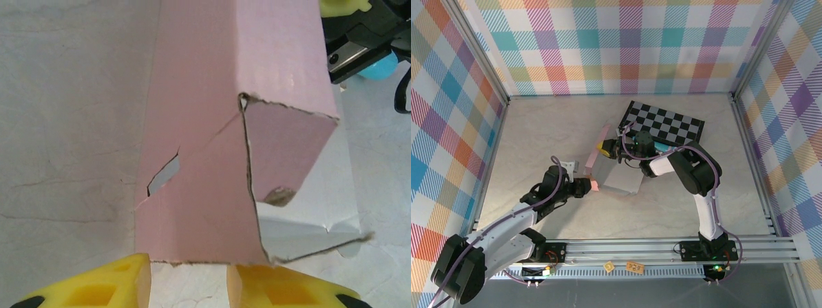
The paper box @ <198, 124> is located 0.049 m from the end effector's fingertips.
